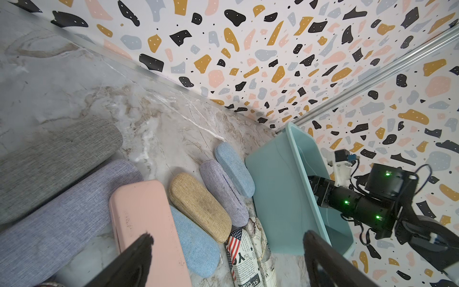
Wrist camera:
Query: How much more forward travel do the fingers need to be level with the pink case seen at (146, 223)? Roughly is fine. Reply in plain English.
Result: Around 9 centimetres forward.
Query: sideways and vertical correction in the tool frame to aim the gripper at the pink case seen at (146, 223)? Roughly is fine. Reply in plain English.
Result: Shift 10 centimetres left and 9 centimetres down.
